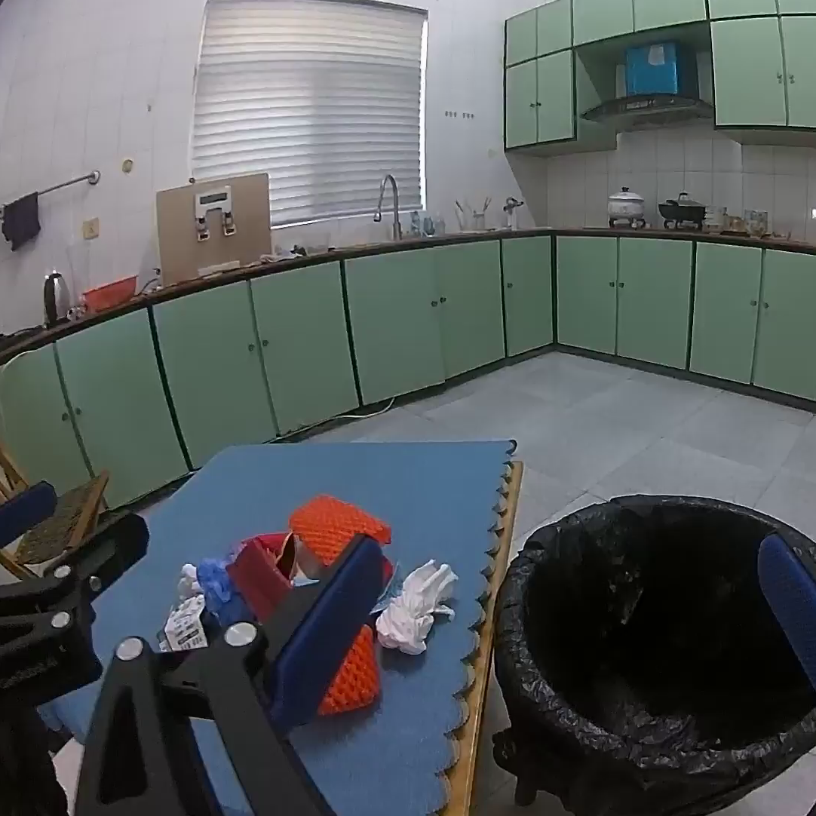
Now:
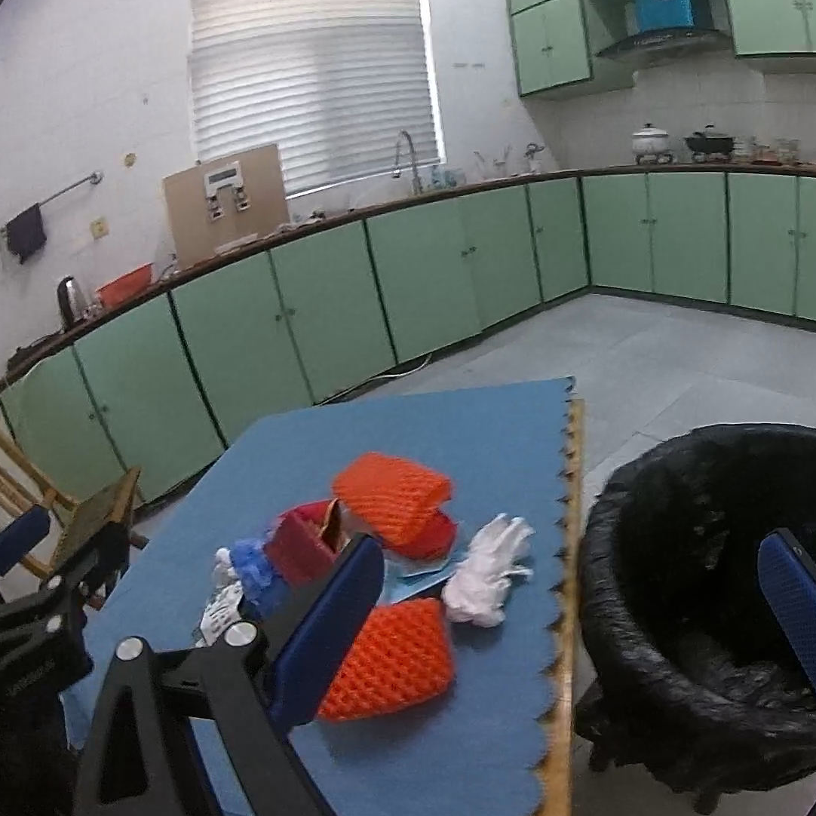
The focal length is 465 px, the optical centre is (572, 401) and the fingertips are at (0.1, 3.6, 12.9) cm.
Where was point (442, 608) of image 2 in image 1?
[374, 634]
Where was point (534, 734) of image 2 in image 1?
[444, 746]
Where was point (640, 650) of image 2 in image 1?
[537, 684]
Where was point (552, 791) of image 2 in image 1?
[455, 795]
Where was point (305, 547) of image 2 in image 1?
[262, 571]
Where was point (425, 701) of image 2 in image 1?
[353, 710]
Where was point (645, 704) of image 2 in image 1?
[541, 732]
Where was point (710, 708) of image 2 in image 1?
[590, 737]
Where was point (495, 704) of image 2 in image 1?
[412, 718]
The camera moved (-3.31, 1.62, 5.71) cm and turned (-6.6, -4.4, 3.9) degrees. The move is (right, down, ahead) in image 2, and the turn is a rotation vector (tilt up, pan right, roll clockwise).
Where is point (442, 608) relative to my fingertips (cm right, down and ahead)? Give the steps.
Same point in image 1: (374, 634)
Lens distortion: too large to triangulate
Depth ≈ 32.6 cm
Right of the camera ≈ -10.2 cm
Down from the camera ≈ 16.2 cm
From the fingertips = (right, down, depth) - fingertips = (-10.2, 16.2, 32.6) - (0.1, 3.6, 12.9) = (-10.3, 12.6, 19.7) cm
Would the fingertips close on that exact spot? no
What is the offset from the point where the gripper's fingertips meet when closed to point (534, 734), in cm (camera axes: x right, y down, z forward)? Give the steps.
Same point in image 1: (444, 746)
Lens distortion: too large to triangulate
Depth ≈ 23.5 cm
Right of the camera ≈ -2.4 cm
Down from the camera ≈ 20.8 cm
From the fingertips = (right, down, depth) - fingertips = (-2.4, 20.8, 23.5) - (0.1, 3.6, 12.9) = (-2.5, 17.2, 10.6) cm
Would the fingertips close on that exact spot? no
